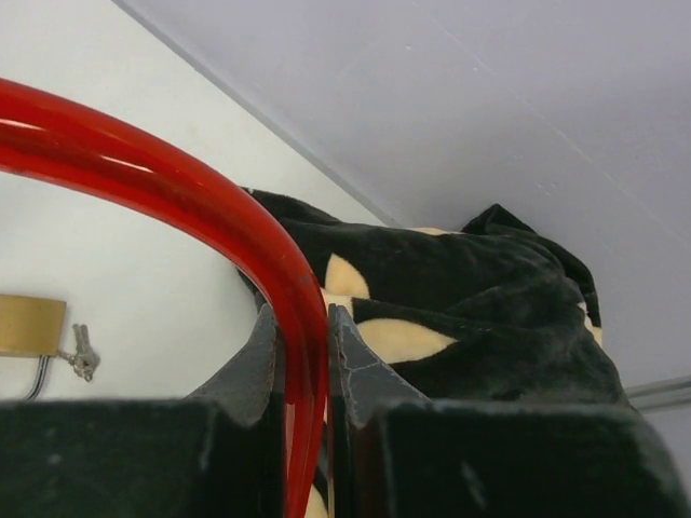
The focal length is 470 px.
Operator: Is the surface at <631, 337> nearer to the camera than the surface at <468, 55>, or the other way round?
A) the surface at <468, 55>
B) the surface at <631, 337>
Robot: A
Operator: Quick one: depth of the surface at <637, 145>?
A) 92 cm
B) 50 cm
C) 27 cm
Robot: B
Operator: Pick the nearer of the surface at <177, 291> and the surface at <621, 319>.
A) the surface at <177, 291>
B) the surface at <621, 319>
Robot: A
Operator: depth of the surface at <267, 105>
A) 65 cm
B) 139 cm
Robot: A
